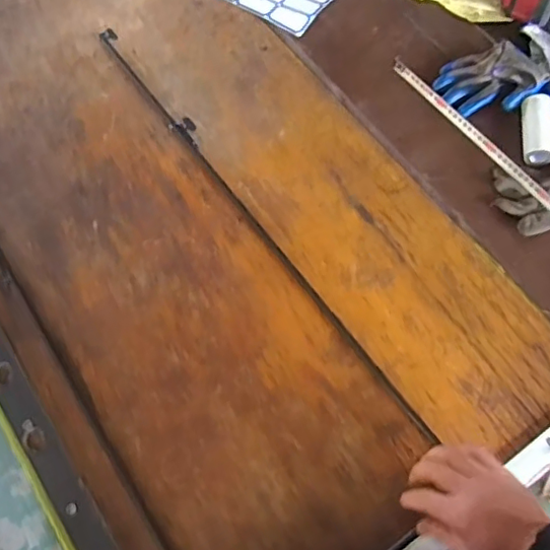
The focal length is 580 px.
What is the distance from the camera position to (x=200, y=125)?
2.954 feet

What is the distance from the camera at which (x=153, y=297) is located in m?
0.792

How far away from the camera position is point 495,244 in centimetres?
78.7

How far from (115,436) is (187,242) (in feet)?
0.906

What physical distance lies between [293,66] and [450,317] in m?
0.472

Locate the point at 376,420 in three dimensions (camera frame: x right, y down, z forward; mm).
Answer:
(126, 180, 712)

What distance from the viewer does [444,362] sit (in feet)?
2.409

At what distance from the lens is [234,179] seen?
2.815 ft

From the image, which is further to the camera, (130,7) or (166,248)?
(130,7)

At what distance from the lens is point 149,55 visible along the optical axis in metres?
0.962

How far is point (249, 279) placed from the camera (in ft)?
2.606

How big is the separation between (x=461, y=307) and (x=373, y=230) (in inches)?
6.18

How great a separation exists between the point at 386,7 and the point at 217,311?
592mm

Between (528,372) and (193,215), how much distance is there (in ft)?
1.625

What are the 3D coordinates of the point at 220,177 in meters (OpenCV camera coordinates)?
(-0.080, -0.145, 0.860)

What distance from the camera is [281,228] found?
2.690 ft

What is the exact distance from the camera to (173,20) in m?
0.989

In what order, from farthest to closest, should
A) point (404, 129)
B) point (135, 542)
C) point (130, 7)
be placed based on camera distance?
point (130, 7)
point (404, 129)
point (135, 542)

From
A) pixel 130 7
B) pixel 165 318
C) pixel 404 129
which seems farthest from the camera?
pixel 130 7

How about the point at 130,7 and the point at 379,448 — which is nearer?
the point at 379,448

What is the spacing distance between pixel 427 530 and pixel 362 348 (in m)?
0.224

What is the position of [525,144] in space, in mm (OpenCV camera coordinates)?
(367, -191, 842)

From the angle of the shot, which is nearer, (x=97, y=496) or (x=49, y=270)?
(x=97, y=496)
